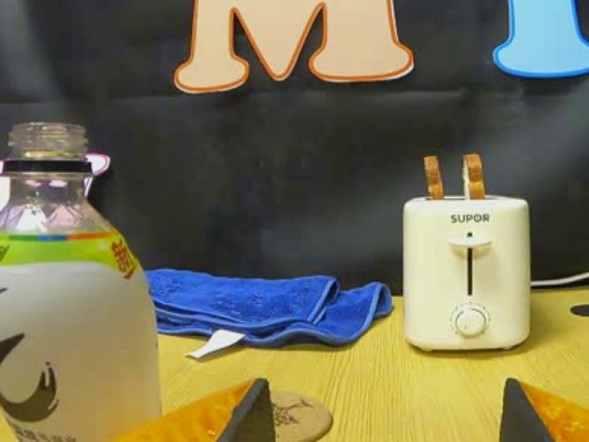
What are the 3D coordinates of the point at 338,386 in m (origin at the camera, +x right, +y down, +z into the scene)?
(0.033, 0.171, 0.415)

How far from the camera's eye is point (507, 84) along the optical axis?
0.65 m

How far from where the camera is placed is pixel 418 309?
1.566 ft

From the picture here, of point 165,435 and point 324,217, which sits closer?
point 165,435

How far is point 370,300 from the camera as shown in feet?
2.08

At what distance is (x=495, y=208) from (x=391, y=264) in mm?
326

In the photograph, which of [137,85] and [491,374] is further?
[137,85]

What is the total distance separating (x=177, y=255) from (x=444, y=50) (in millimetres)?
604

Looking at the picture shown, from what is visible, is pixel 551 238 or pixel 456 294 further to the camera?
pixel 551 238

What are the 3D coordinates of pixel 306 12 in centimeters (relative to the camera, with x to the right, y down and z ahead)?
(0.7, -36.3, 68.9)

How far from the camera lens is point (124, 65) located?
2.661ft

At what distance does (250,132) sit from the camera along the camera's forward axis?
766mm

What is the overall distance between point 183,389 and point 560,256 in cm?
58.1

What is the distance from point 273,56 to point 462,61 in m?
0.29

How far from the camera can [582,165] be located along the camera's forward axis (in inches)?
24.73

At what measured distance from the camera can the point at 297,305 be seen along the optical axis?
0.61 meters

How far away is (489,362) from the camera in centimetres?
43.5
